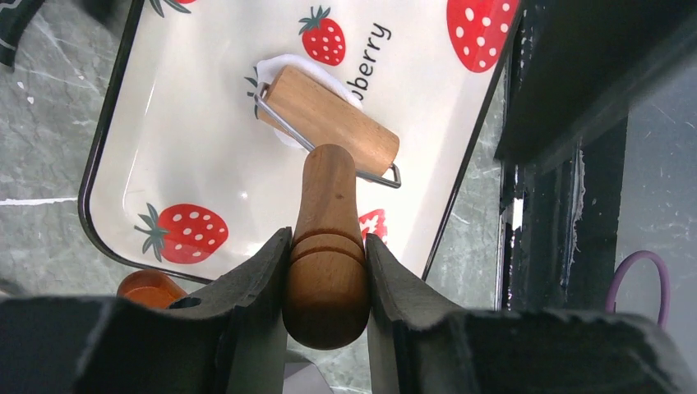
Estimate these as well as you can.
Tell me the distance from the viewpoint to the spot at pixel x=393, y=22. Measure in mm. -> 278
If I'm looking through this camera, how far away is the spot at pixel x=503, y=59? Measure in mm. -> 300
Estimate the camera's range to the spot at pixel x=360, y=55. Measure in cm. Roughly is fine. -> 28
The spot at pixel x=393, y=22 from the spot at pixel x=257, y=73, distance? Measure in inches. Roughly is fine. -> 4
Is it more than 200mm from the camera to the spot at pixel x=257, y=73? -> Yep
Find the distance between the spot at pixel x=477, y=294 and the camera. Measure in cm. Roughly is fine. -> 33
